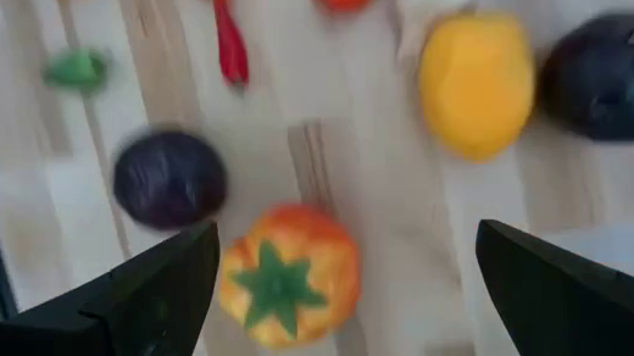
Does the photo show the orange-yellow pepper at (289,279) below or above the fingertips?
Below.
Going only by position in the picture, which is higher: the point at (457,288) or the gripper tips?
The gripper tips.
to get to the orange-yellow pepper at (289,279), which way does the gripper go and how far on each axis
Left: 0.8 inches, then down: 2.5 inches, then forward: 2.6 inches.
